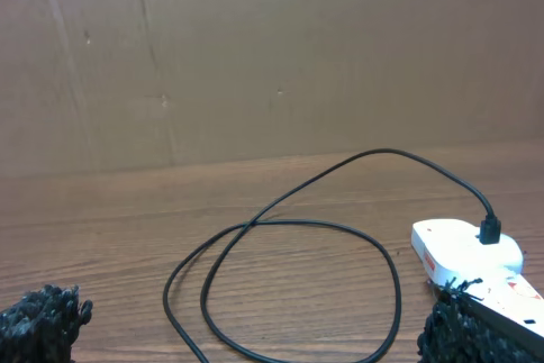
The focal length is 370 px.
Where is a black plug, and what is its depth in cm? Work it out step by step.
Location: (489, 236)
Edges: (490, 215), (490, 243)
Apparent size = 243 − 215 = 28 px
Actual size ≈ 2.3 cm
Depth = focal length × actual size / apparent size = 370 × 2.3 / 28 = 30.4 cm
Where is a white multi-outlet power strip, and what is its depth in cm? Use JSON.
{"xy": [459, 260], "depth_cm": 28.9}
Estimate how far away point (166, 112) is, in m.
0.617
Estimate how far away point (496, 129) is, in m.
0.611
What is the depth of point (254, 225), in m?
0.457
